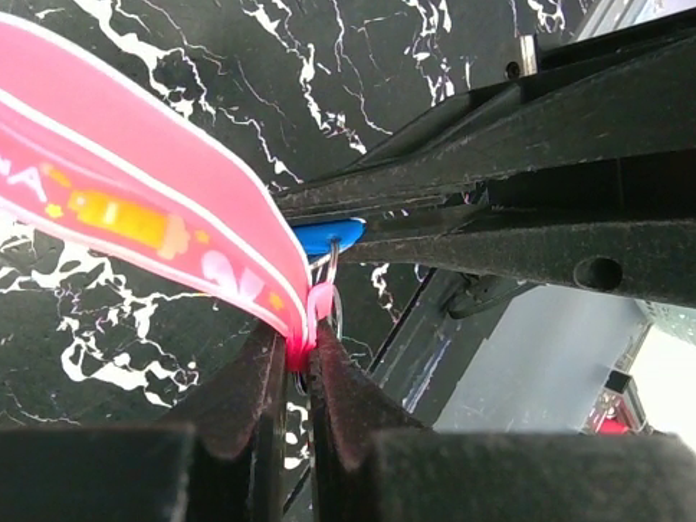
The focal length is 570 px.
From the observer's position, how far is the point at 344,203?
0.478 ft

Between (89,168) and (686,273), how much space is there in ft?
0.388

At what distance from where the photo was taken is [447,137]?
0.152 m

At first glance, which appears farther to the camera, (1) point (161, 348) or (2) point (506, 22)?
(2) point (506, 22)

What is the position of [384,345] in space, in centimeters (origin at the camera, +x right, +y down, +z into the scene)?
(2.8, 6.6, 45.0)

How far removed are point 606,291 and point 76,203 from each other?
0.372ft

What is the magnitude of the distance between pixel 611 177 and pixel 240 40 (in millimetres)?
202

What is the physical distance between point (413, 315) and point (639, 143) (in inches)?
13.63

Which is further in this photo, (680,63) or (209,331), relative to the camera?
(209,331)

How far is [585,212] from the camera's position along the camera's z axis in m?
0.147

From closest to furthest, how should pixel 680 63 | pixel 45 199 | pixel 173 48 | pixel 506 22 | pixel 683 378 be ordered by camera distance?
pixel 45 199
pixel 680 63
pixel 173 48
pixel 506 22
pixel 683 378

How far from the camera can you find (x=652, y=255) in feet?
0.411

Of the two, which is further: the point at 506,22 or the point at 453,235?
the point at 506,22

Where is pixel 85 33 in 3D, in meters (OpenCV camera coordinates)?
(-0.112, -0.097, 0.228)

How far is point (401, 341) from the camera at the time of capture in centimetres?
45.8

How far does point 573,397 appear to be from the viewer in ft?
2.523

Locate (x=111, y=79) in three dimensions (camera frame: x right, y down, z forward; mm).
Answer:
(-35, -26, 79)

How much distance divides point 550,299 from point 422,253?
0.530 meters

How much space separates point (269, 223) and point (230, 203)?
0.037 ft

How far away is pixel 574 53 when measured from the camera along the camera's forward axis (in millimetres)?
169

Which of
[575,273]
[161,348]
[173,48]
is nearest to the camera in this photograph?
[575,273]

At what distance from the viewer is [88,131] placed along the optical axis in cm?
7.7

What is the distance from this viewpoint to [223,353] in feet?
1.086
